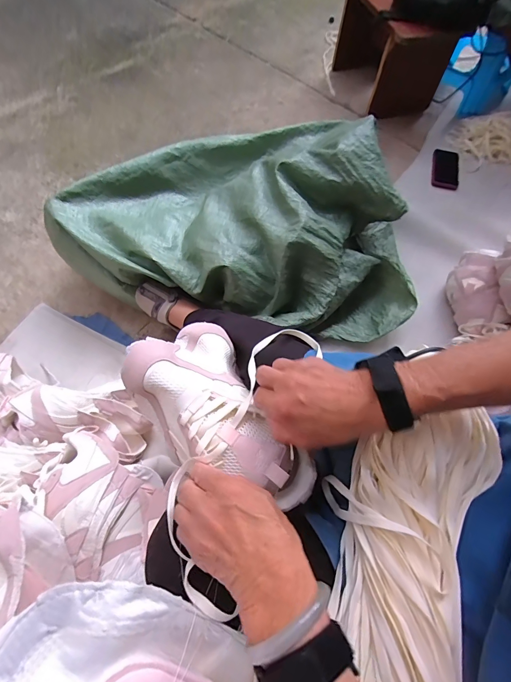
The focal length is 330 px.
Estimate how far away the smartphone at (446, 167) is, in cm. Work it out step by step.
Opposite edges: (444, 150), (444, 189)
True size across the line of sight ≈ 12.8 cm
Size in pixels = 189 - 150 = 39 px
Distance = focal length × true size / size in pixels = 330 × 12.8 / 39 = 108.3 cm
